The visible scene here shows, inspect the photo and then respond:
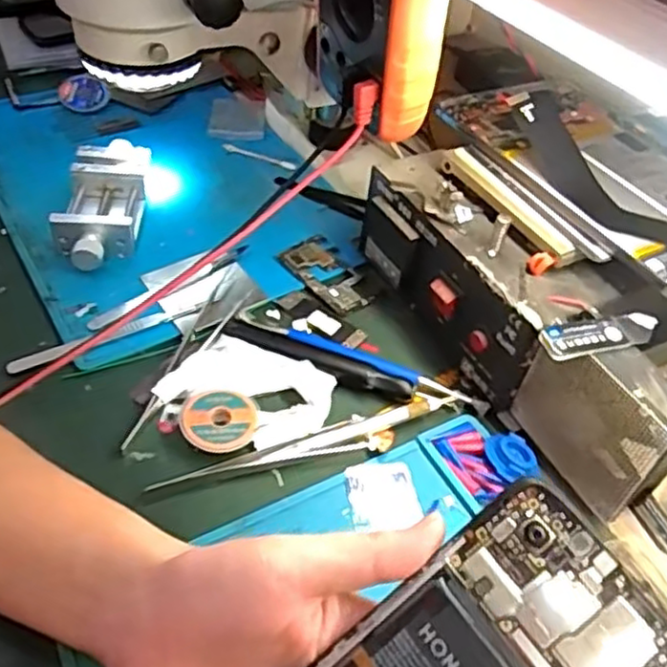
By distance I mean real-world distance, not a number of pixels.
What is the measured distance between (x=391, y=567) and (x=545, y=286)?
0.655 ft

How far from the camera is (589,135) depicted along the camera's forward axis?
18.43 inches

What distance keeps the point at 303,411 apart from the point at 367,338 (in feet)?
0.278

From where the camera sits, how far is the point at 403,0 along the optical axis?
327 millimetres

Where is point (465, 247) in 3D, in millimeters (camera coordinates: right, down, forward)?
(79, -53, 412)

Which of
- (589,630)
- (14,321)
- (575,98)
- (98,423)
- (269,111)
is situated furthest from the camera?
(269,111)

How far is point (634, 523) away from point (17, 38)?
71.9 cm

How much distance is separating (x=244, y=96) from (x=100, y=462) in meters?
0.424

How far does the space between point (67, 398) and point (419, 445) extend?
21.0 cm

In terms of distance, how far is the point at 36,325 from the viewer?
442mm

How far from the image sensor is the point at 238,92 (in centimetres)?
68.0

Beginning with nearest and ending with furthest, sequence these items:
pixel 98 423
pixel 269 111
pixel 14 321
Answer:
pixel 98 423
pixel 14 321
pixel 269 111

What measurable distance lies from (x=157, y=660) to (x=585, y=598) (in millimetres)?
156

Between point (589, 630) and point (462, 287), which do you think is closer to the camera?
point (589, 630)

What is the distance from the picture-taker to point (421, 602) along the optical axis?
26.2 centimetres

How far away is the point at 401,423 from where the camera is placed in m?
0.417

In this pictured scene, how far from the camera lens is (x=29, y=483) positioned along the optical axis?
1.031 feet

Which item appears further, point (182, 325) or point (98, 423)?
point (182, 325)

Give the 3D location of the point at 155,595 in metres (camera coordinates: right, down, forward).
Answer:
(-0.067, 0.096, 0.270)

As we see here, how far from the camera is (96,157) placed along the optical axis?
528 millimetres

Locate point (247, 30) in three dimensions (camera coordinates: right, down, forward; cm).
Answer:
(-6.0, -21.5, 46.1)

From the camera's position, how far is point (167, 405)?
41.3 centimetres

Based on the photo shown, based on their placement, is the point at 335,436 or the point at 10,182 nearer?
the point at 335,436
